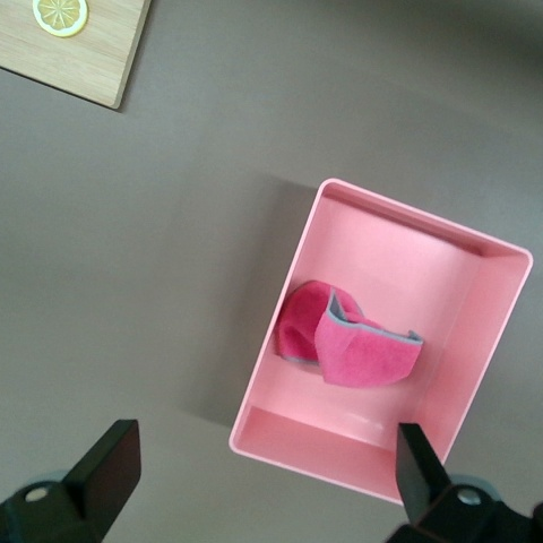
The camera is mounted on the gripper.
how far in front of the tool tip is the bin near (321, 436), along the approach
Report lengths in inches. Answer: About 15.3 in
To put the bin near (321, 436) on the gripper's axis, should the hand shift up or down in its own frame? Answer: Down
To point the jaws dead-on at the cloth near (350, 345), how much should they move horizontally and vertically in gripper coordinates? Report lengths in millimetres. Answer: 68 mm to the right / 58 mm down
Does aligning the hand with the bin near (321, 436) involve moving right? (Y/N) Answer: Y
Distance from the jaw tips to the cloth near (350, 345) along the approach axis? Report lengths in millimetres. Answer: About 320 mm
